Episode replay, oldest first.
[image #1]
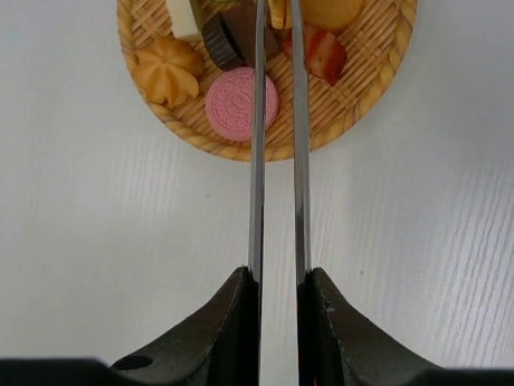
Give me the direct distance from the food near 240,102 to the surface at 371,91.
about 75 millimetres

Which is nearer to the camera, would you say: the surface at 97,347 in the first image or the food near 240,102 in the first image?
the food near 240,102 in the first image

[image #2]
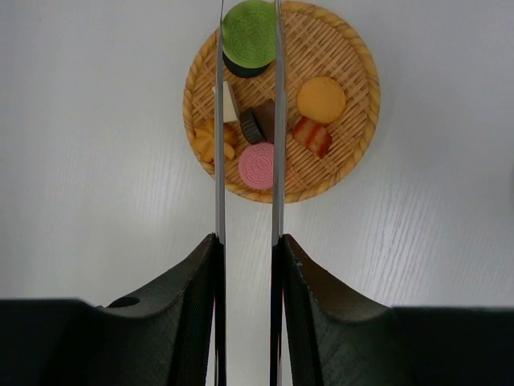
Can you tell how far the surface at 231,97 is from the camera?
about 277 millimetres

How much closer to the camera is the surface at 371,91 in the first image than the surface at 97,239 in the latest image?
121 millimetres

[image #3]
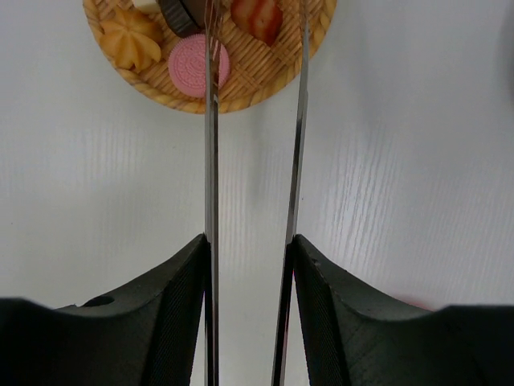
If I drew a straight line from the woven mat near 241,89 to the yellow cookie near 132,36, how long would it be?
about 81 millimetres

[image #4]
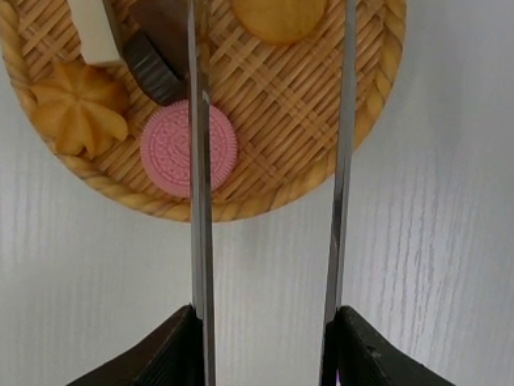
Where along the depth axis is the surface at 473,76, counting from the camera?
about 245 millimetres

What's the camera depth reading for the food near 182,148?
about 234 millimetres

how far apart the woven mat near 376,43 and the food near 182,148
about 97 millimetres

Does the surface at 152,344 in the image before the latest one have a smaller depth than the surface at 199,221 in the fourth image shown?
yes

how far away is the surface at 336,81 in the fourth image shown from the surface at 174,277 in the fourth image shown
about 125 millimetres

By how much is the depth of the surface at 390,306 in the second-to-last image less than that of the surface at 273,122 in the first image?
192 millimetres

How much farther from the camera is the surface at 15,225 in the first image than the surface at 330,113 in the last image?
108 millimetres

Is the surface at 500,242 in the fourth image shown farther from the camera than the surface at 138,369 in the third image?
yes

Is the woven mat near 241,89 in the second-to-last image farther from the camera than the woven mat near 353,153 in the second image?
no

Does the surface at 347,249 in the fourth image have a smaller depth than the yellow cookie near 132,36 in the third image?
no

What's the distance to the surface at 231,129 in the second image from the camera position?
about 294 millimetres

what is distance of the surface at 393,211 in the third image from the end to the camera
about 289 millimetres

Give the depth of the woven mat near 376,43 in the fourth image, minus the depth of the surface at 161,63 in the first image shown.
-36 millimetres

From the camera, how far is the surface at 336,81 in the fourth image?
about 234 millimetres

